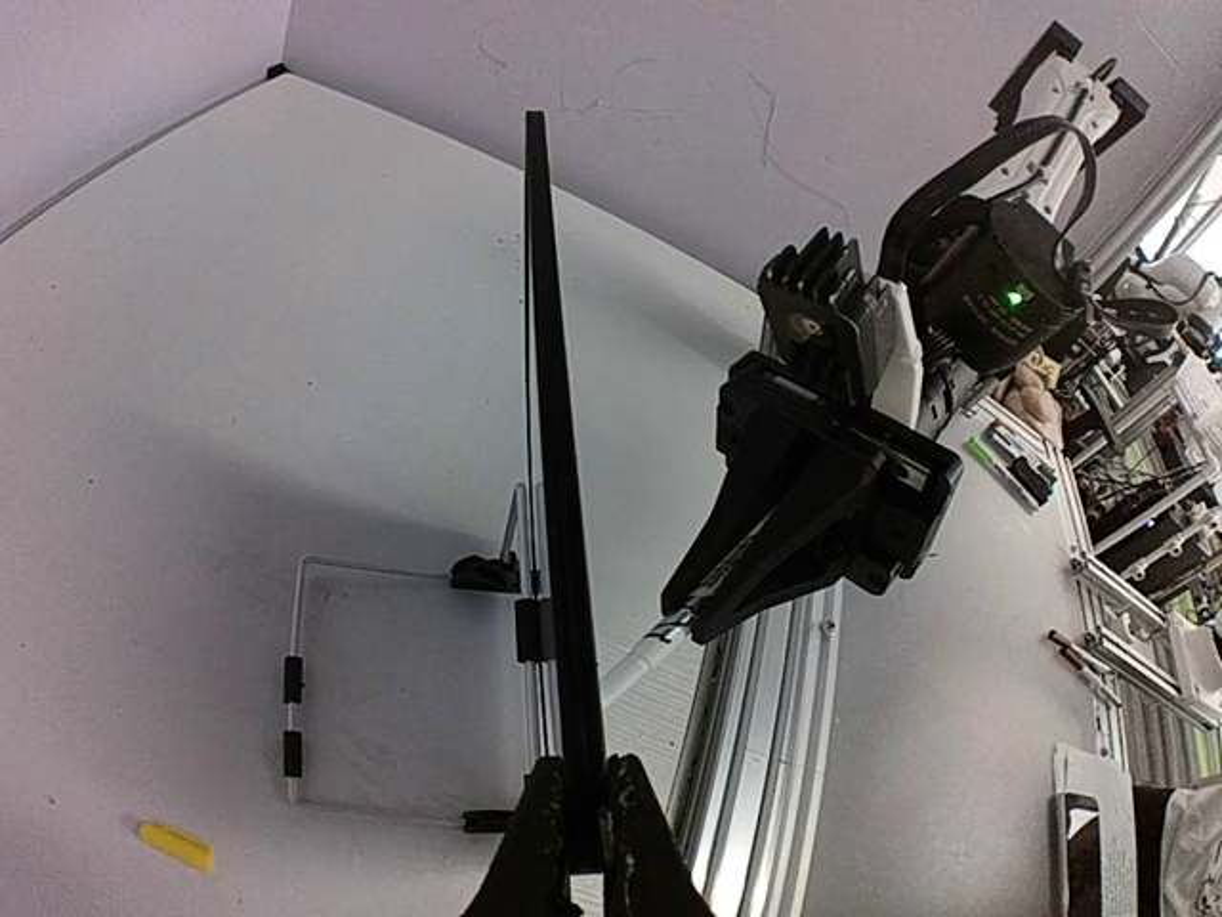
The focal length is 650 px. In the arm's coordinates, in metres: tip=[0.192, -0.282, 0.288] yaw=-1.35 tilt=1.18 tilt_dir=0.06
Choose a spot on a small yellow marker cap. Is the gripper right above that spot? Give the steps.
Small yellow marker cap: at (159, 835)
Where the gripper would land: (407, 859)
Gap right in the picture ~ -0.136 m
Gap up in the picture ~ -0.017 m (measured parallel to the ground, though from here the point appears above the landing spot)
Picture right, in the arm's axes = (cos(yaw), sin(yaw)) = (cos(-1.35), sin(-1.35)) = (0.219, -0.976)
Picture up, in the arm's axes = (-sin(yaw), cos(yaw)) = (0.976, 0.219)
Move = gap right * picture right + gap up * picture up = -0.136 * (0.219, -0.976) + (-0.017) * (0.976, 0.219) = (-0.046, 0.129) m
Goal = tip + move = (0.192, -0.282) + (-0.046, 0.129) = (0.146, -0.153) m
Length of the move = sqrt((-0.046)**2 + 0.129**2) = 0.137 m
Lined up (within 0.02 m)? 0.137 >= 0.02, so no
